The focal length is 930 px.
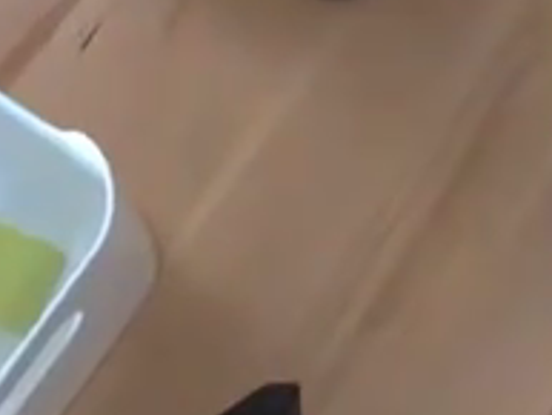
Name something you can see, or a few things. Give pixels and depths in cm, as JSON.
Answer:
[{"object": "white bin", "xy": [38, 178], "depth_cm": 34.0}]

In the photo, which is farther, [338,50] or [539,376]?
[338,50]

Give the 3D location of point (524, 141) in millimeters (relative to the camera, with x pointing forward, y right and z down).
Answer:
(323, 89, -23)

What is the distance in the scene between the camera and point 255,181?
1.092 feet

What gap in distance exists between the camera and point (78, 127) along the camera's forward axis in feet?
1.14

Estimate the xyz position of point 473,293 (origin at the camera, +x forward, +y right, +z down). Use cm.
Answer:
(31.2, 6.8, 2.9)

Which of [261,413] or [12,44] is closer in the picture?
[261,413]

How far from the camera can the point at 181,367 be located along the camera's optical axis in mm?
320

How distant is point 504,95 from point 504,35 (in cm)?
2.3

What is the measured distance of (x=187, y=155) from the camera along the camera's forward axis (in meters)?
0.34

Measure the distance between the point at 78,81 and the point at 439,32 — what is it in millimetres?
131

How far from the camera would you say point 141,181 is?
338mm

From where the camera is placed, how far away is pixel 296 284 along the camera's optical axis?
0.32 meters

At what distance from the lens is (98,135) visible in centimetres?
34.4

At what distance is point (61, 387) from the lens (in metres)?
0.30

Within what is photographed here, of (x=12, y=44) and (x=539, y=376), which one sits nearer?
(x=539, y=376)

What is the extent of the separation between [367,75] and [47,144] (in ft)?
0.38
